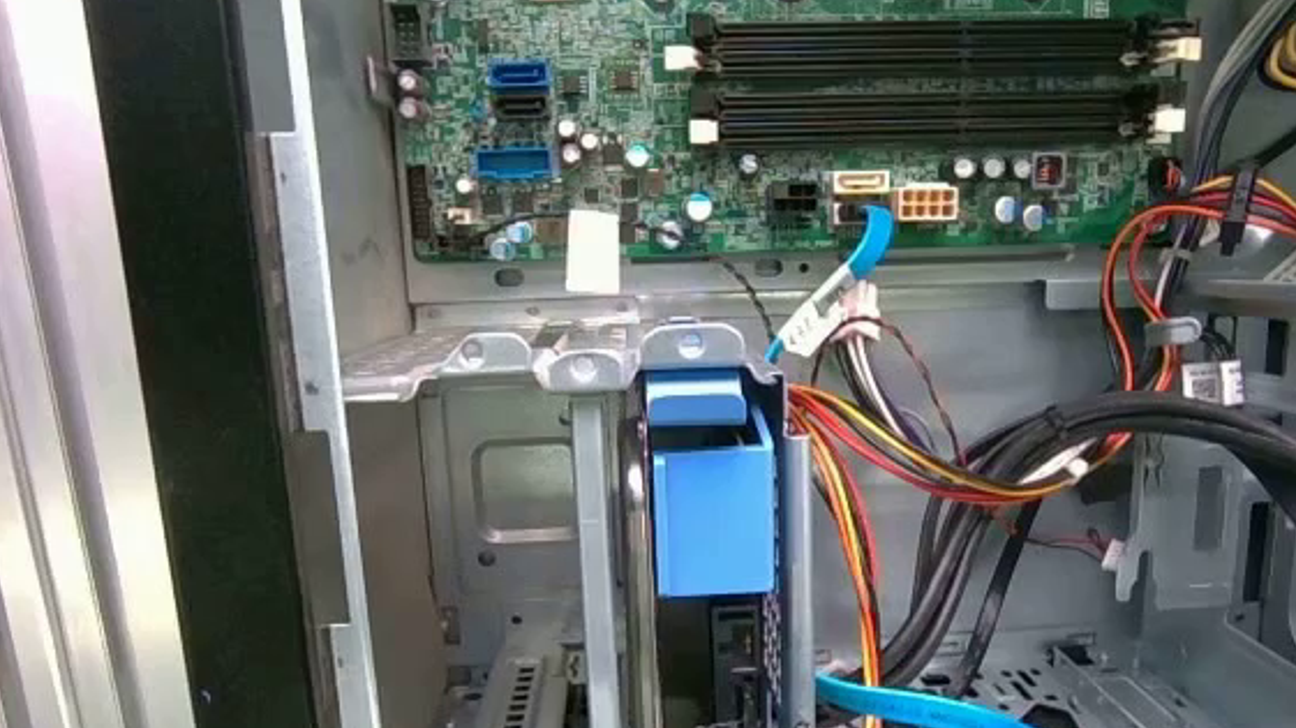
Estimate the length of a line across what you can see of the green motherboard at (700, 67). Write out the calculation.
Actual size ≈ 24.4 cm
Opposite edges: (396, 67), (1177, 67)
Apparent size = 1177 − 396 = 781 px
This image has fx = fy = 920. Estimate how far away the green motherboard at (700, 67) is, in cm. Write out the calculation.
Depth = focal length × actual size / apparent size = 920 × 24.4 / 781 = 28.7 cm
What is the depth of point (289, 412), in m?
0.141
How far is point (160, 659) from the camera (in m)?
0.327
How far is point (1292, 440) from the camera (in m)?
0.227
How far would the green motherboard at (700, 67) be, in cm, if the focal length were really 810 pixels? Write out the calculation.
Depth = focal length × actual size / apparent size = 810 × 24.4 / 781 = 25.3 cm
